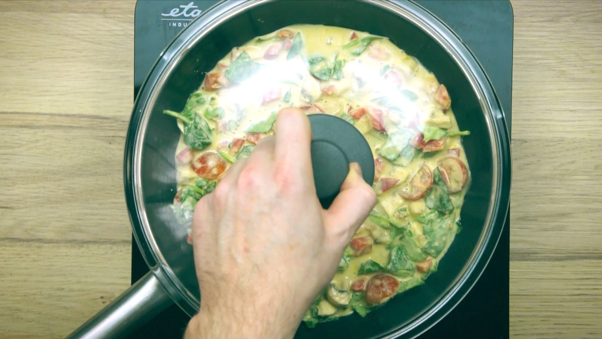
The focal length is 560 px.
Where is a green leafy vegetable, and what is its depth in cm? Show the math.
Position in the image: (194, 130)
Endpoints: (168, 110), (208, 145)
Size in pixels = sqrt((208 - 168)^2 + (145 - 110)^2) = 53 px
Real size: about 4.1 cm
Depth = focal length * real size / size in pixels = 560 * 4.1 / 53 = 43.3 cm
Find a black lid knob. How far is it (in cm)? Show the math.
Position in the image: (337, 155)
Endpoints: (330, 204), (335, 116)
Size in pixels = sqrt((335 - 330)^2 + (204 - 116)^2) = 88 px
Real size: about 6.0 cm
Depth = focal length * real size / size in pixels = 560 * 6.0 / 88 = 38.2 cm
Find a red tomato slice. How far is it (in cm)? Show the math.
Position in the image: (380, 289)
Endpoints: (365, 300), (396, 278)
Size in pixels = sqrt((396 - 365)^2 + (300 - 278)^2) = 38 px
Real size: about 2.8 cm
Depth = focal length * real size / size in pixels = 560 * 2.8 / 38 = 41.3 cm
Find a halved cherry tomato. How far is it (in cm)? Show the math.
Position in the image: (418, 184)
Endpoints: (407, 199), (430, 169)
Size in pixels = sqrt((430 - 407)^2 + (199 - 169)^2) = 38 px
Real size: about 2.9 cm
Depth = focal length * real size / size in pixels = 560 * 2.9 / 38 = 42.7 cm
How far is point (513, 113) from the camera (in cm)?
47.9
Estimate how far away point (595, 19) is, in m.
0.482
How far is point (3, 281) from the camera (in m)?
0.487
